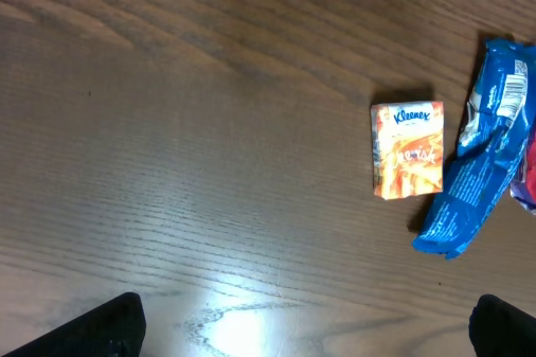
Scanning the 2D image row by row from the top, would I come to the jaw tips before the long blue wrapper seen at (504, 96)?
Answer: No.
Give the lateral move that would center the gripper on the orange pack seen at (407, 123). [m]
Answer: Right by 0.077 metres.
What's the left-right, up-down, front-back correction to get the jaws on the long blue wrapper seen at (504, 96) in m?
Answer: Right by 0.156 metres, then up by 0.021 metres, then forward by 0.203 metres.
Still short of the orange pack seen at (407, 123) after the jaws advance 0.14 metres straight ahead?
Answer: Yes.
